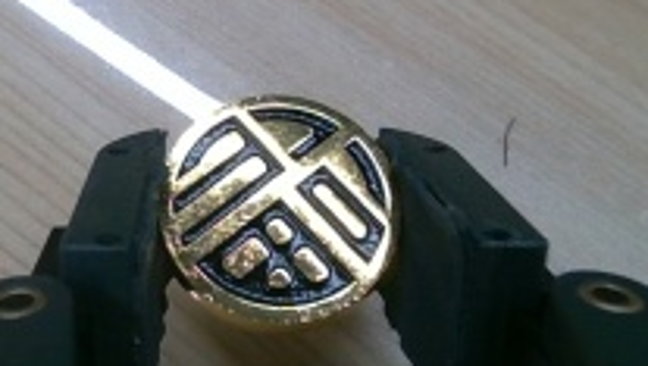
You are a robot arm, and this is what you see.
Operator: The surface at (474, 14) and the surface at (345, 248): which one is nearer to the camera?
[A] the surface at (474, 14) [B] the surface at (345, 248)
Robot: [B] the surface at (345, 248)
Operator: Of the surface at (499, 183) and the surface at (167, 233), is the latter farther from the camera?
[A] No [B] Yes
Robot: [A] No
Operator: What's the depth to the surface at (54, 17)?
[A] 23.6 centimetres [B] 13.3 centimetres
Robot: [B] 13.3 centimetres
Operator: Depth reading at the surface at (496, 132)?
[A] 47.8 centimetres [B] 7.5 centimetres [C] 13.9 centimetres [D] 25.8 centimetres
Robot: [C] 13.9 centimetres
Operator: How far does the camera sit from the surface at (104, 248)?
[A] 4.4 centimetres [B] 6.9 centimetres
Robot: [B] 6.9 centimetres
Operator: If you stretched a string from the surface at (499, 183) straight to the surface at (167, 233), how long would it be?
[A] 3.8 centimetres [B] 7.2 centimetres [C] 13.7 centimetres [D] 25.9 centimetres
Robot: [B] 7.2 centimetres
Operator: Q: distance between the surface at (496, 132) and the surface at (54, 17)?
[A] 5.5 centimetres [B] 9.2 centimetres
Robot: [B] 9.2 centimetres
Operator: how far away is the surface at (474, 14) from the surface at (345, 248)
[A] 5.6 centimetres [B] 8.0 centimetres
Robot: [B] 8.0 centimetres
